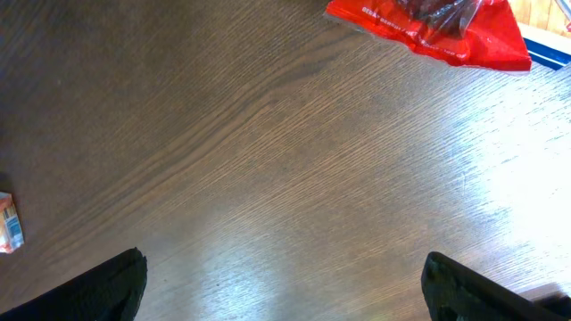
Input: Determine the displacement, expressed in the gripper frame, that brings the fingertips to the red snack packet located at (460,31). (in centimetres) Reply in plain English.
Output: 8.9 cm right, 7.0 cm up and 8.7 cm forward to reach the red snack packet located at (460,31).
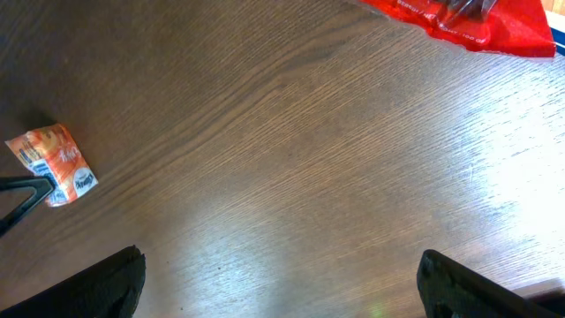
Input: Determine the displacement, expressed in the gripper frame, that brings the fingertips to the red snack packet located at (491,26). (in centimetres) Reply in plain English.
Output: 10.3 cm right, 7.2 cm up and 8.2 cm forward to reach the red snack packet located at (491,26).
